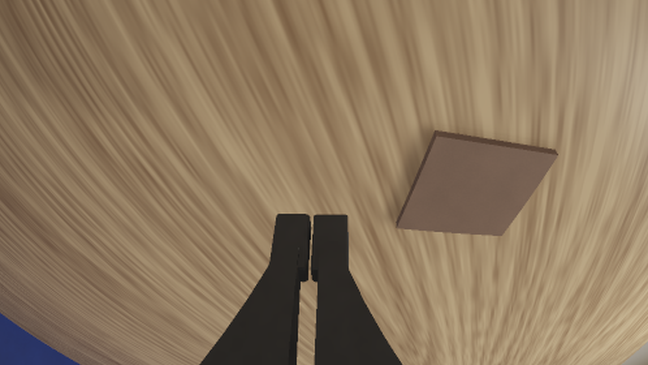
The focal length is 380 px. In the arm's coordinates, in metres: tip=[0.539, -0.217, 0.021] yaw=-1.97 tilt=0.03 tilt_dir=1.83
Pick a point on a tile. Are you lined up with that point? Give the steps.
Tile: at (472, 184)
Going straight down, the gripper lands at: (320, 143)
Error right in the image ≈ 0.063 m
Error up in the image ≈ -0.019 m
Image right, in the arm's axes = (cos(yaw), sin(yaw)) = (cos(-1.97), sin(-1.97)) = (-0.389, -0.921)
Image up, in the arm's axes = (-sin(yaw), cos(yaw)) = (0.921, -0.389)
Move = error right * image right + error up * image up = 0.063 * (-0.389, -0.921) + (-0.019) * (0.921, -0.389) = (-0.042, -0.051) m
Goal = tip + move = (0.539, -0.217) + (-0.042, -0.051) = (0.497, -0.268) m
Length of the move = sqrt((-0.042)^2 + (-0.051)^2) = 0.066 m
Lined up (within 0.02 m)? 0.066 >= 0.02, so no
